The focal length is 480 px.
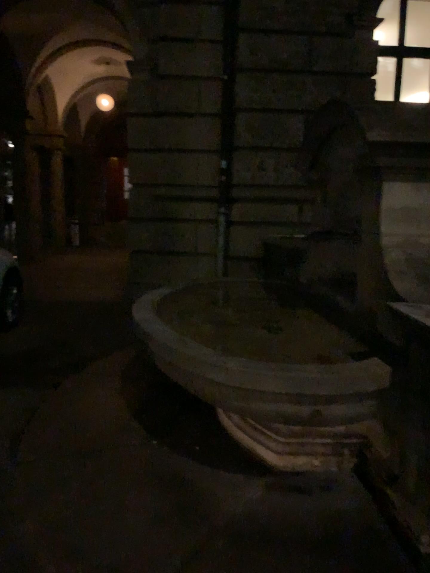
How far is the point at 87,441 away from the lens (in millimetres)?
3010

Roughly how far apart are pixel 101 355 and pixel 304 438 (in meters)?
2.55

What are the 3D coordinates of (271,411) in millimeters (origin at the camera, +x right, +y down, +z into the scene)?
(265, 613, 2236)

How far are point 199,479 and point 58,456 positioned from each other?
33.6 inches

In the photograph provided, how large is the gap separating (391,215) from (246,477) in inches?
66.5

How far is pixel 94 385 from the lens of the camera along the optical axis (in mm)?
3957

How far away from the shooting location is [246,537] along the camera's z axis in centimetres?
219

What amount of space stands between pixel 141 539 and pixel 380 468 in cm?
136

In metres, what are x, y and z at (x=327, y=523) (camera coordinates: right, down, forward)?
(0.54, 1.16, 2.29)

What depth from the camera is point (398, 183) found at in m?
2.70

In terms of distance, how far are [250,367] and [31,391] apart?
2363 mm

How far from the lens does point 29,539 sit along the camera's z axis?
2121 mm

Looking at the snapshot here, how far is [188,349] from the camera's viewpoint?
2395 mm

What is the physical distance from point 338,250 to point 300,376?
5.87ft

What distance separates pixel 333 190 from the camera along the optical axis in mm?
3797

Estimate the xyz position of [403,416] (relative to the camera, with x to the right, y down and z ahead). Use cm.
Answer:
(93, 67, 238)

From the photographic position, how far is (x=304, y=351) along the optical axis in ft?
13.8

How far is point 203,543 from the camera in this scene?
2152 millimetres
